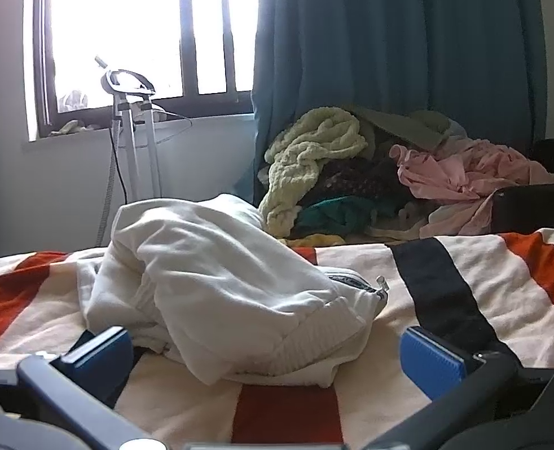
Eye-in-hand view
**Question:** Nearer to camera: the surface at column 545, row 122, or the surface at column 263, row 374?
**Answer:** the surface at column 263, row 374

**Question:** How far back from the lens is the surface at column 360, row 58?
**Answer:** about 1.57 m

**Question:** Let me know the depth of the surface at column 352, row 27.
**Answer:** about 1.53 m

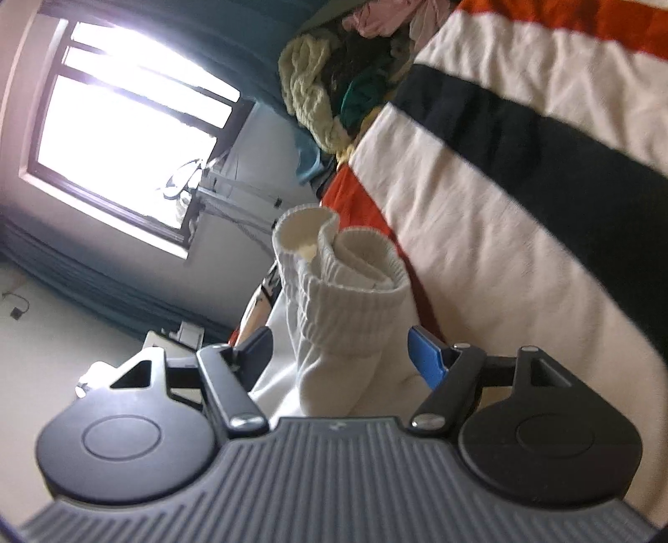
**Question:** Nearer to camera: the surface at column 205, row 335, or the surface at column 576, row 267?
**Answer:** the surface at column 576, row 267

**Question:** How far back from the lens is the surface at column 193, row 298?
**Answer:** about 1.95 m

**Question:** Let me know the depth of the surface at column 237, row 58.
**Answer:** about 1.14 m

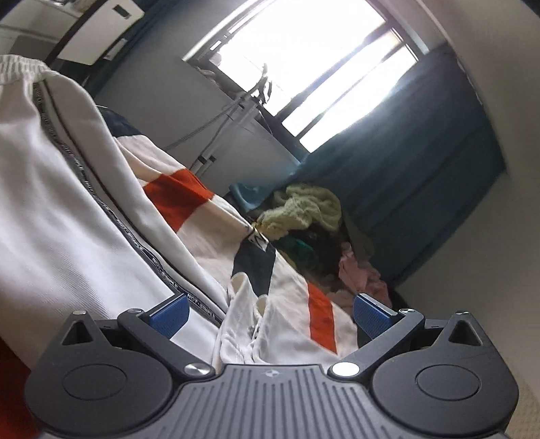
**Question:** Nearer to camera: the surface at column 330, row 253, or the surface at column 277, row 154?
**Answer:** the surface at column 330, row 253

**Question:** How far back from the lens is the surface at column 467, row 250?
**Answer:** about 1.52 m

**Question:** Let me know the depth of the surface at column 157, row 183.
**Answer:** about 0.39 m

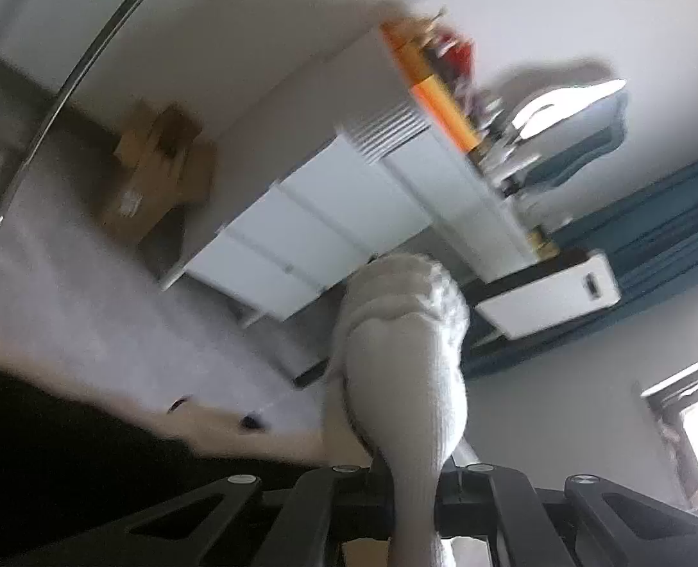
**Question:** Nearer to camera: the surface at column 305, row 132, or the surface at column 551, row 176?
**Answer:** the surface at column 305, row 132

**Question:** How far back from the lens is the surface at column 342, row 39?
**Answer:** about 1.19 m

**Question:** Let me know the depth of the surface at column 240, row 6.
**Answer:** about 1.07 m

